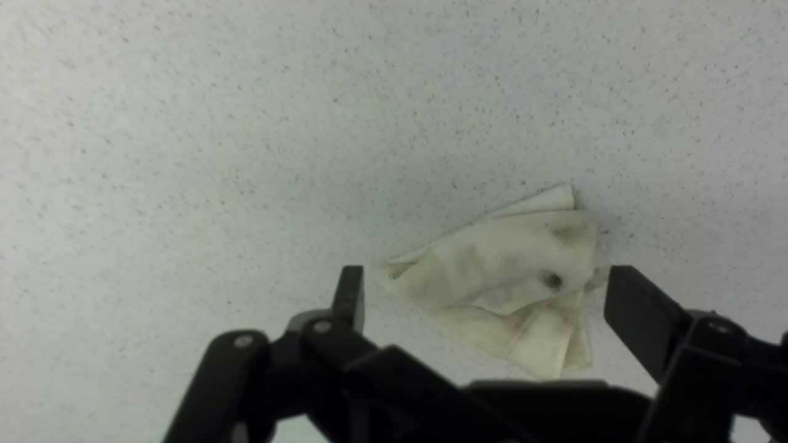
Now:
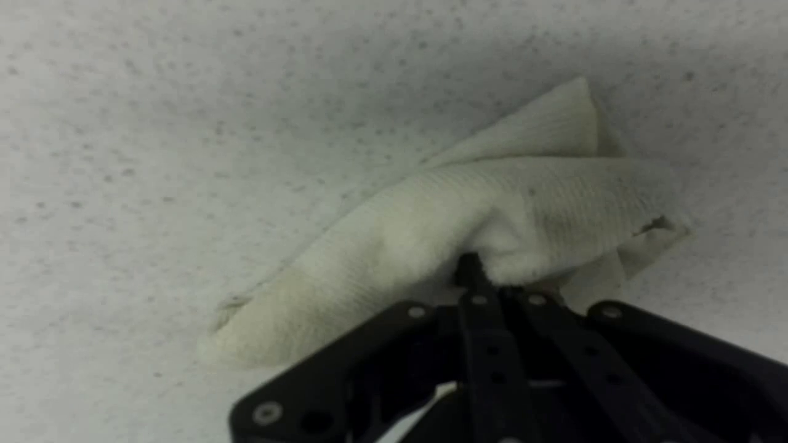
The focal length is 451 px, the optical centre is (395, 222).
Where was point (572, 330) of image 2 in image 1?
on the gripper
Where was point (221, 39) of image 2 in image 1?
[304, 137]
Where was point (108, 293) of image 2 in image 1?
[219, 249]
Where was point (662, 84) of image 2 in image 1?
[510, 181]
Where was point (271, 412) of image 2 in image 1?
on the gripper
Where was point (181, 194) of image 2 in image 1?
[269, 203]
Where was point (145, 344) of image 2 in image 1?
[228, 282]
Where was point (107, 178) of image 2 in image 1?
[238, 190]
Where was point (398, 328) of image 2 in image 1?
on the gripper
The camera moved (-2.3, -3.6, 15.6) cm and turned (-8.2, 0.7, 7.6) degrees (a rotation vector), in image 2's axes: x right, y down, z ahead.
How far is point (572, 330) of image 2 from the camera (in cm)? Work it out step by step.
Match in image 1: it moves with the camera, so can't triangulate
Depth ~ 10.6 cm
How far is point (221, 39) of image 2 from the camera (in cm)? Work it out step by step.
Match in image 1: (304, 137)
Lens distortion: small
With the camera's turn undone = (304, 137) rotated by (8.2, -0.7, -7.6) degrees = (280, 82)
Disparity in x = 280 - 221 = 59 px
Pixels from centre = 280 - 395 = -115 px
Depth = (focal length * move right - pixels from centre * move ahead) / disparity = (451 * (-2.3) - (-115) * 15.6) / 59 = (-1037.3 - (-1794)) / 59 = 756.7 / 59 = 12.8 cm
